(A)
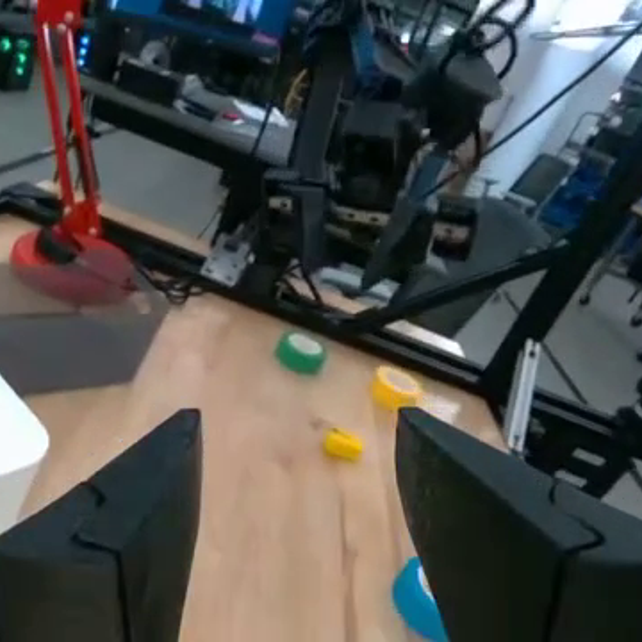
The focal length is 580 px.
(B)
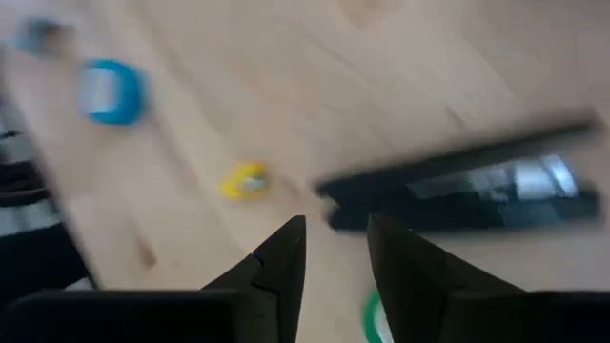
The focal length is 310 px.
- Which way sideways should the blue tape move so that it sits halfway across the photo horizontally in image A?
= left
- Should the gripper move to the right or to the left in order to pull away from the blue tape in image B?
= right
